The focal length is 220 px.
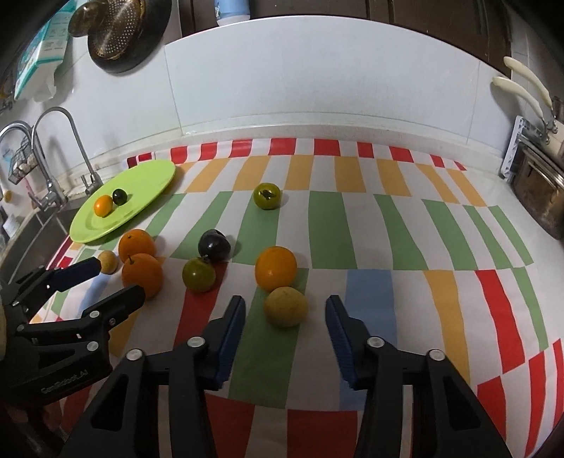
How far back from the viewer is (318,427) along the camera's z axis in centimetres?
9.2

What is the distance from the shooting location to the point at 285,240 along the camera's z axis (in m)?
0.20

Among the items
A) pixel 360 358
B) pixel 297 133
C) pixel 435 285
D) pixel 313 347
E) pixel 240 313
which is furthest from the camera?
pixel 297 133

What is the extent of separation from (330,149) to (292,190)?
133 mm

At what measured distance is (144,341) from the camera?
5.25 inches

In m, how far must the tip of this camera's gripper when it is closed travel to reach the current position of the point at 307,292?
0.04

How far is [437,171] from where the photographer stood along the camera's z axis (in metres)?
0.29

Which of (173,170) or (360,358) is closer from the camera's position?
(360,358)

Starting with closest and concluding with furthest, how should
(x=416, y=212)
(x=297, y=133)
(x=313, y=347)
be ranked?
1. (x=313, y=347)
2. (x=416, y=212)
3. (x=297, y=133)

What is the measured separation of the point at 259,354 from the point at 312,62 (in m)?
0.39

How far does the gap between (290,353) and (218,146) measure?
36.0 centimetres

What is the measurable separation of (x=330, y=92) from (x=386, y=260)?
0.955 ft

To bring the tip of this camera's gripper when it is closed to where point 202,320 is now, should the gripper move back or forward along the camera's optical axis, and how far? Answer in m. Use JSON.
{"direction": "forward", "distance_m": 0.019}

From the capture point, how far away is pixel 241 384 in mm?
115

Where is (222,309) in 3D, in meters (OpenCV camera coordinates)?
(-0.047, 0.051, 0.154)

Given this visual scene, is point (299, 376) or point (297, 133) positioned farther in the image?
point (297, 133)

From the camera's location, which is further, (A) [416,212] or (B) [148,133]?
(B) [148,133]

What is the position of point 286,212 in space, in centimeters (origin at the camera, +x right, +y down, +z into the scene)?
(0.1, -3.1, 22.9)

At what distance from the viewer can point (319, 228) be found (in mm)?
210

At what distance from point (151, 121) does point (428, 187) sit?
52.0cm

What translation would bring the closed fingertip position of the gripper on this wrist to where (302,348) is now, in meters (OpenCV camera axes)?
(0.010, 0.033, 0.002)

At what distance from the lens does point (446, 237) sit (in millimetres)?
189

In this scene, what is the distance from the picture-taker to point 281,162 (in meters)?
0.32

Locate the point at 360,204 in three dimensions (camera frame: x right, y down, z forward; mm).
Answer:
(84, -43, 233)

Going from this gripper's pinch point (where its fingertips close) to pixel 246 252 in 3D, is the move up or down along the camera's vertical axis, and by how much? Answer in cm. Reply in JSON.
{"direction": "up", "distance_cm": 2.7}

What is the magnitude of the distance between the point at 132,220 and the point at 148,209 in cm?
2.9

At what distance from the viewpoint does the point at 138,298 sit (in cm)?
12.5
